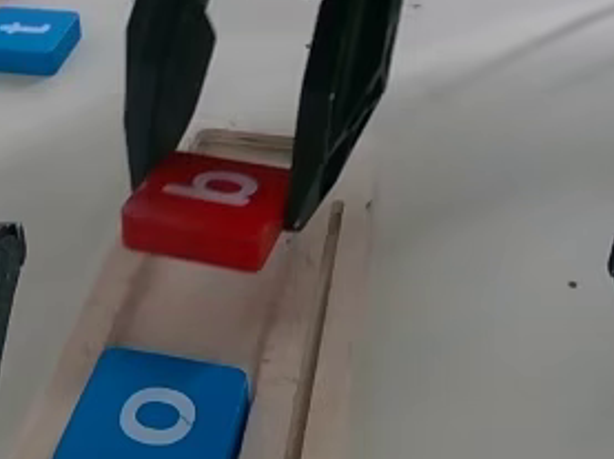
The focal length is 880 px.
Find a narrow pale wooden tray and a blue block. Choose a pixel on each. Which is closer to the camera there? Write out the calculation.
Narrow pale wooden tray: at (284, 322), depth ≈ 17.8 cm
Blue block: at (151, 437), depth ≈ 14.9 cm
Depths: 14.9 < 17.8
Answer: blue block
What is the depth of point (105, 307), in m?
0.18
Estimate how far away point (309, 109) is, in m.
0.18
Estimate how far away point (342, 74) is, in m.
0.19
